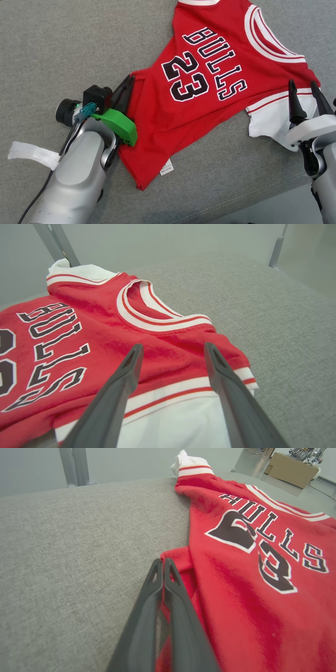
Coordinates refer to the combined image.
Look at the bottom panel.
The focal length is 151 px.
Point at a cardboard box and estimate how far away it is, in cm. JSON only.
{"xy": [291, 468], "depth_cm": 208.0}
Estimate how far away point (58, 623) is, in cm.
8.4
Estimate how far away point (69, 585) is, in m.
0.101
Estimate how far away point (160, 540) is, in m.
0.148
